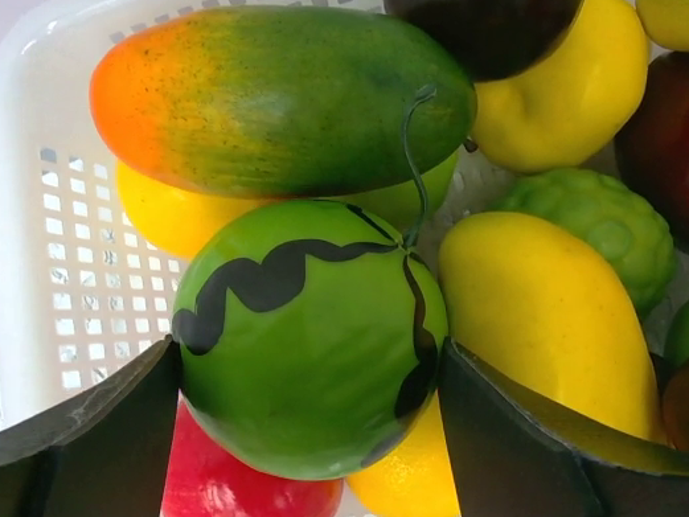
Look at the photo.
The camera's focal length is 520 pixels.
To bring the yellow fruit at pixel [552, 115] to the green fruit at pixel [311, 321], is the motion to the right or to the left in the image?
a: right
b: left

b

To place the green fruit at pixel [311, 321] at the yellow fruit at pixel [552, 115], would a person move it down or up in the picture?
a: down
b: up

b

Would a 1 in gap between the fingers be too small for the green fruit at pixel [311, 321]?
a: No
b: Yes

b

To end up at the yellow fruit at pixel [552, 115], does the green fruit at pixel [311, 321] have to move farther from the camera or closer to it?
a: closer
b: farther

b

